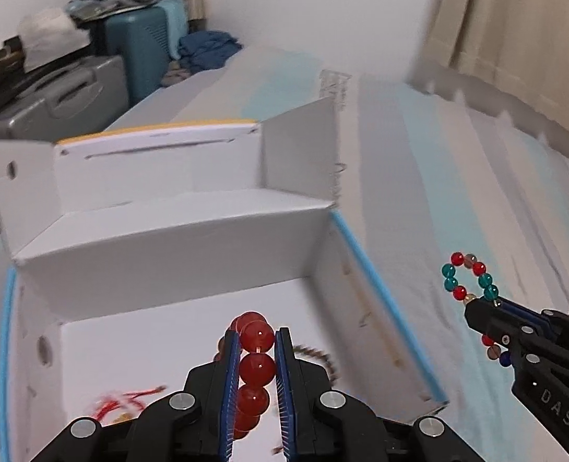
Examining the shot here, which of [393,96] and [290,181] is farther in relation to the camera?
[393,96]

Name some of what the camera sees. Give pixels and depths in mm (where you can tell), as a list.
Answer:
- open white cardboard box (175,256): 305 mm
- curtain (545,27)
- red bead bracelet (255,367)

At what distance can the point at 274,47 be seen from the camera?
3.703 ft

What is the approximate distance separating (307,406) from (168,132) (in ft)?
1.568

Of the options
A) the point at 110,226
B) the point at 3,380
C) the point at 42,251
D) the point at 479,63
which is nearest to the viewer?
the point at 3,380

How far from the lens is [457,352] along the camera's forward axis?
1.202ft

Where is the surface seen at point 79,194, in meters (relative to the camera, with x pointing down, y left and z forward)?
(-0.065, 0.317, 0.425)

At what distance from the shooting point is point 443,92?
3.708 ft

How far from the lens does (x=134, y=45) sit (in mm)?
742

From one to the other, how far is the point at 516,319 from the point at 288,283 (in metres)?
0.296

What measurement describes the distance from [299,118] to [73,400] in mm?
428

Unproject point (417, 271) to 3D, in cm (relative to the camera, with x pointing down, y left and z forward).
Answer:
(5.8, -20.5, 46.0)

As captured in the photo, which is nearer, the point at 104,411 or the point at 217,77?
the point at 104,411

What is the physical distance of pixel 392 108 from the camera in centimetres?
94.5

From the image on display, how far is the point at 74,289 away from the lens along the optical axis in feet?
0.911

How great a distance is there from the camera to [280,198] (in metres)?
0.383

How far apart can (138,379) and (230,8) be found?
1.284 metres

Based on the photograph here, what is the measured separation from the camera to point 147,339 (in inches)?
12.44
